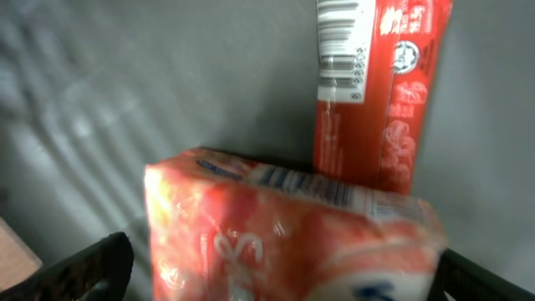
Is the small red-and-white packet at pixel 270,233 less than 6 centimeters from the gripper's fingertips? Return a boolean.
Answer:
true
